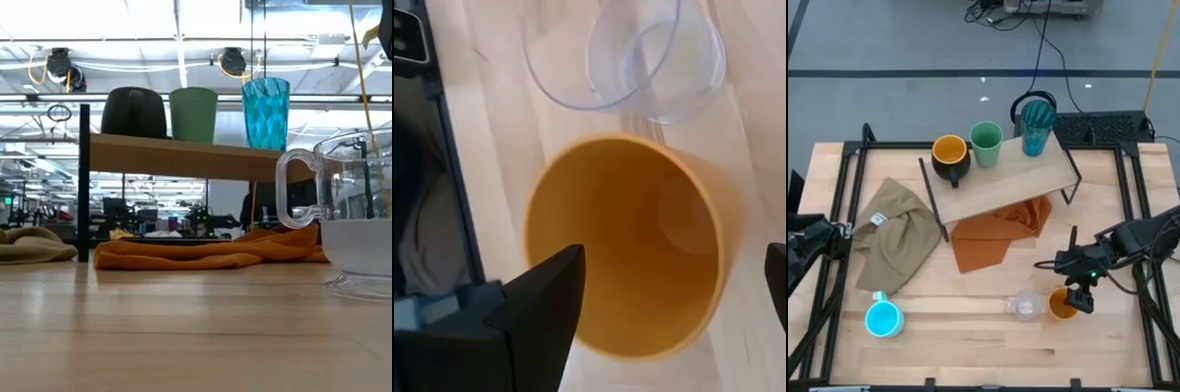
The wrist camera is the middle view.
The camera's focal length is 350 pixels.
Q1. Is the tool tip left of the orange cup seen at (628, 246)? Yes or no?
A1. No.

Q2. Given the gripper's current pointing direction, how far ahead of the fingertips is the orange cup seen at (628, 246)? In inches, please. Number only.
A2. 2.7

